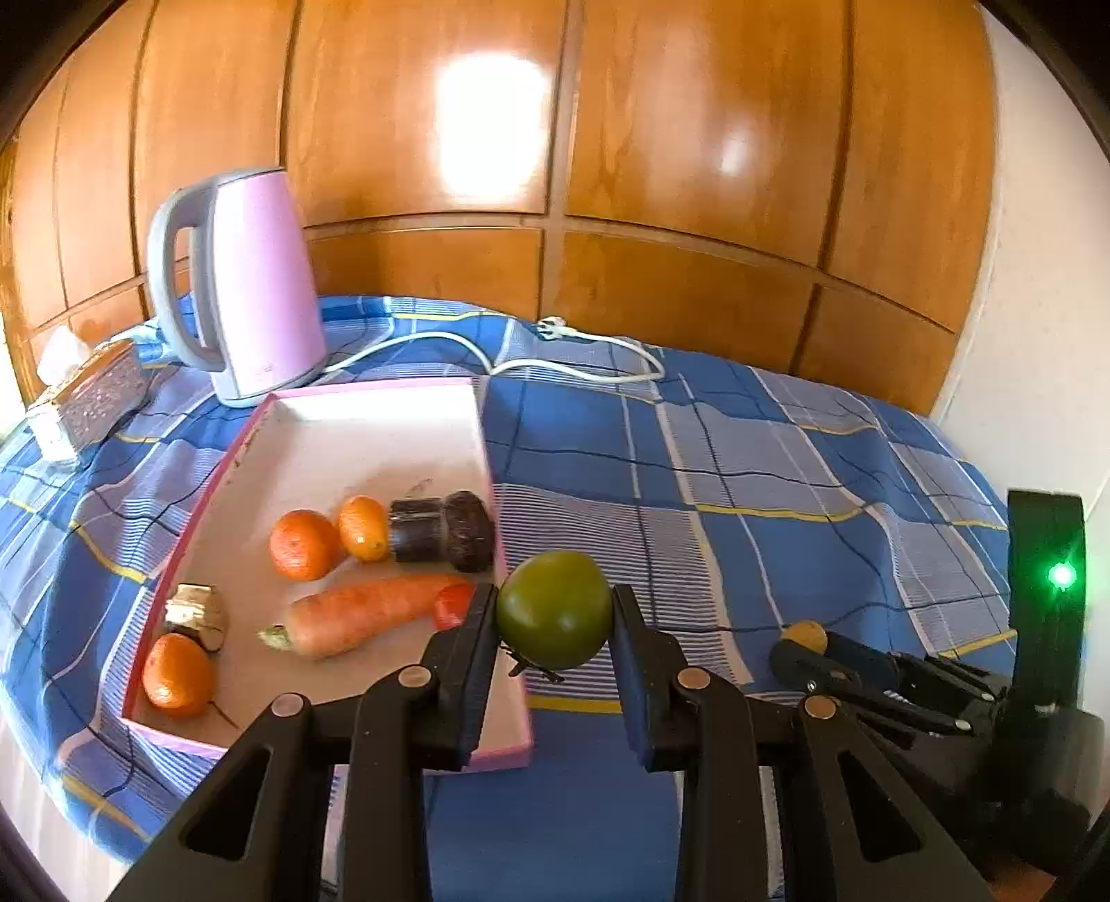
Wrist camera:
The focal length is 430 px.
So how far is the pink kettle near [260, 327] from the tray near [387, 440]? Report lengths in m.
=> I'd say 0.190 m.
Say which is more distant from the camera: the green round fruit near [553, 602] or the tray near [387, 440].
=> The tray lies farther out.
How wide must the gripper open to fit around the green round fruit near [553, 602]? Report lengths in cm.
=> Approximately 2.9 cm.
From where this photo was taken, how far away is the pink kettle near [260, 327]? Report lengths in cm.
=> Depth: 32.0 cm.
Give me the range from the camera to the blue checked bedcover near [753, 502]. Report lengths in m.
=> The blue checked bedcover near [753, 502] sits about 0.309 m away.
